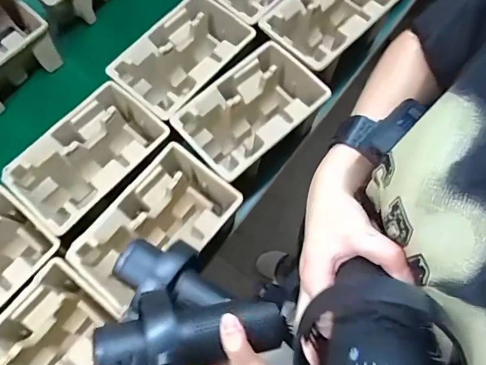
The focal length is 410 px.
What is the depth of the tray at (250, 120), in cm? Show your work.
Endpoints: (199, 155), (307, 68)
True size: about 23.0 cm
Size in the image = sqrt((307 - 199)^2 + (155 - 68)^2) = 139 px
Depth = focal length * true size / size in the image = 410 * 23.0 / 139 = 67.8 cm
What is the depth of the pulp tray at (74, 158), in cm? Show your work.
Endpoints: (27, 207), (139, 102)
True size: about 24.5 cm
Size in the image = sqrt((139 - 27)^2 + (207 - 102)^2) = 154 px
Depth = focal length * true size / size in the image = 410 * 24.5 / 154 = 65.2 cm
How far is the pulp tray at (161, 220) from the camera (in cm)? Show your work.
Endpoints: (211, 170), (95, 289)
True size: about 25.2 cm
Size in the image = sqrt((211 - 95)^2 + (289 - 170)^2) = 166 px
Depth = focal length * true size / size in the image = 410 * 25.2 / 166 = 62.2 cm
